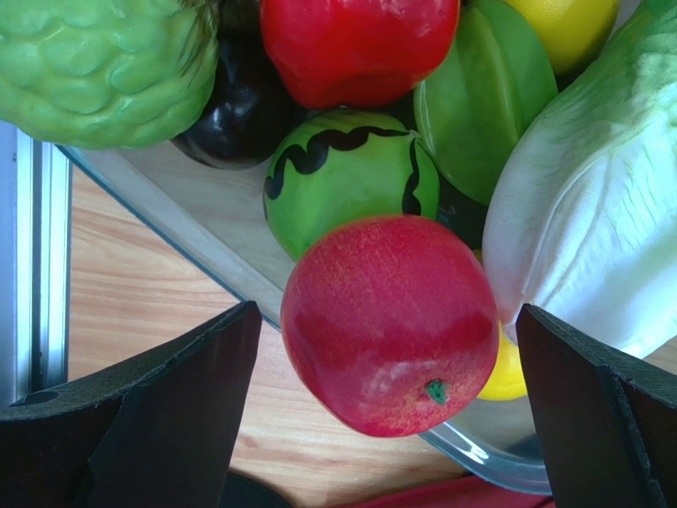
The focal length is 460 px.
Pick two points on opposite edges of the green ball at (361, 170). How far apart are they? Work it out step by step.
Actual span ≈ 7.4 cm
Edge pixels: (263, 201), (425, 151)
Span in pixels = √((425 − 263)² + (201 − 151)²) = 170 px
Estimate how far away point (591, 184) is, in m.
0.15
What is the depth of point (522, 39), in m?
0.19
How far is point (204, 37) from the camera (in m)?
0.14
